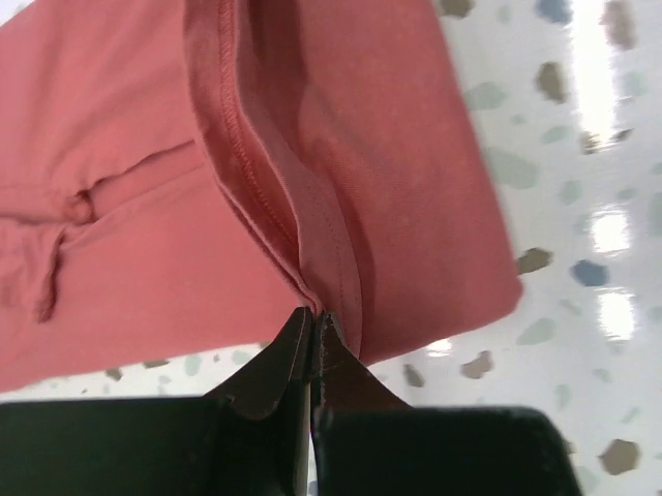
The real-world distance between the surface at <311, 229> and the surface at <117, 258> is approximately 178mm.
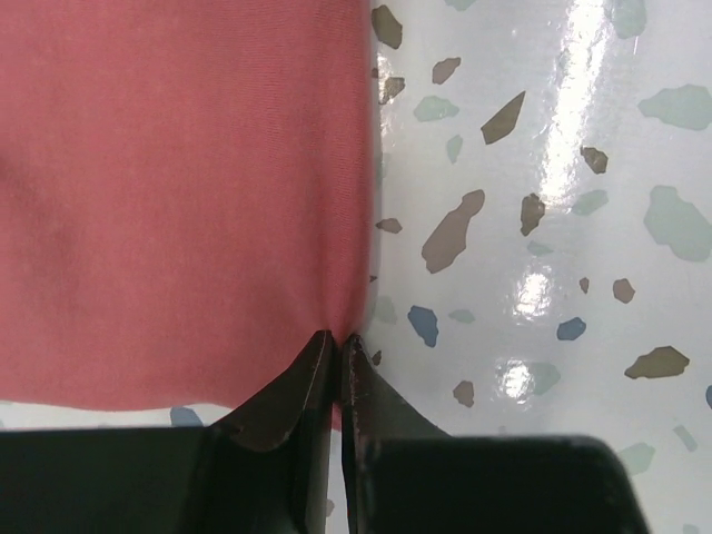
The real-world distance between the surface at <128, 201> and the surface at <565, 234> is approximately 149mm.
